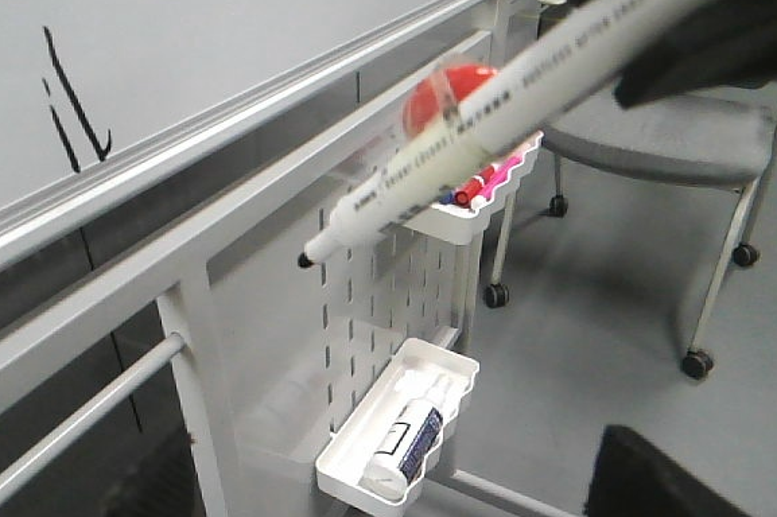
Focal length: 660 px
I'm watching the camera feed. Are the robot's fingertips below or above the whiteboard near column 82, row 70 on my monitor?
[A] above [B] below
[B]
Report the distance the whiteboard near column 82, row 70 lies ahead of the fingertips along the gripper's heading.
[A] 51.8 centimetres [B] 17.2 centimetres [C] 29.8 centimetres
[B]
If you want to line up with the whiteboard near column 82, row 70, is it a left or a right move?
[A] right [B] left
[B]
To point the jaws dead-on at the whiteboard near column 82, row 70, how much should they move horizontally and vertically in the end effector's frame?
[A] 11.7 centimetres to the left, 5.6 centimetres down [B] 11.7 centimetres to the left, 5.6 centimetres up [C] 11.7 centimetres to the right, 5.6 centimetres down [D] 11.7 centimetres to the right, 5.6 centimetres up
[B]
